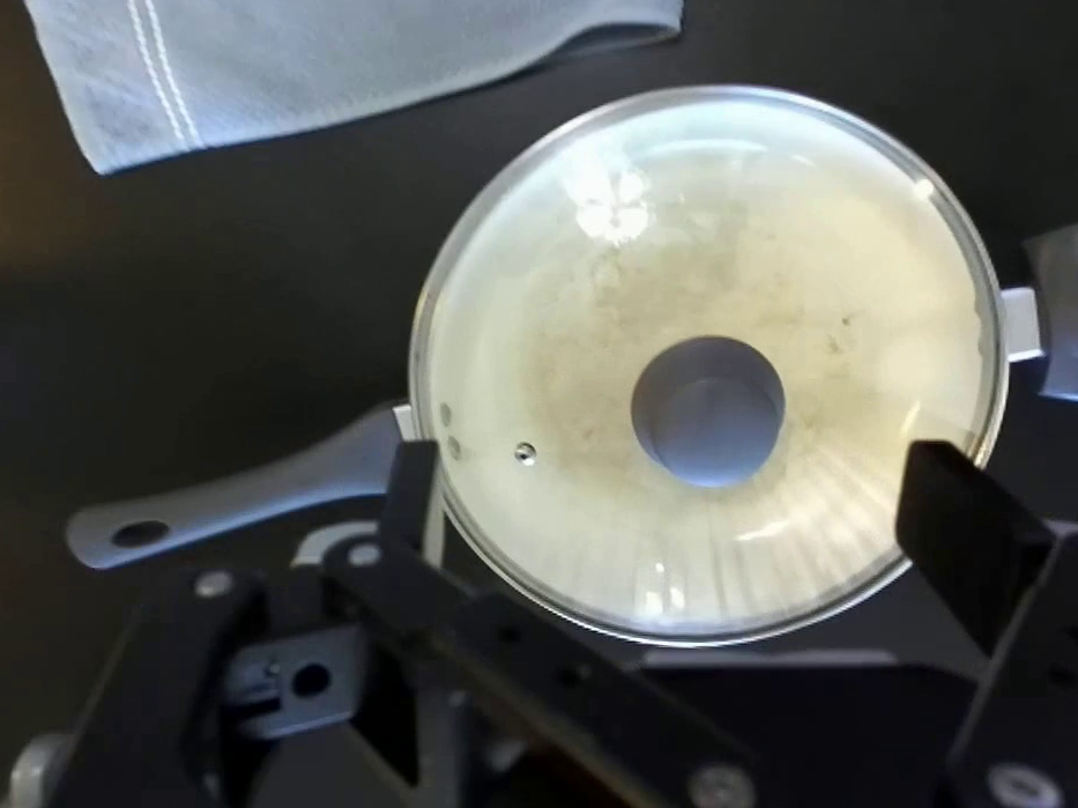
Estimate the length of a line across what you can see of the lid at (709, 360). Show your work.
Actual size ≈ 28.1 cm
Edge pixels: (616, 103), (805, 622)
Size in the image = √((805 - 616)² + (622 - 103)²) = 552 px
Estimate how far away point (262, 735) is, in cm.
11.3
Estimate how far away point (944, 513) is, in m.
0.144
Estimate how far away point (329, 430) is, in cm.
50.4
